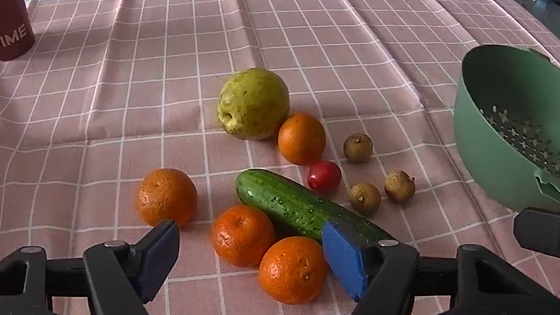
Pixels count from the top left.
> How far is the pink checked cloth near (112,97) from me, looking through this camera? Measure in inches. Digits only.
15.4
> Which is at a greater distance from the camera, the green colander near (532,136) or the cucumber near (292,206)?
green colander
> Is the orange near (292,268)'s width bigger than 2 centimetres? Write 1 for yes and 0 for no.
1
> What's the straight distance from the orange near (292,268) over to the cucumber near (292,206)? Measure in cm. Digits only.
5.2
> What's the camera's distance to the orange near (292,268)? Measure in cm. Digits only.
22.4
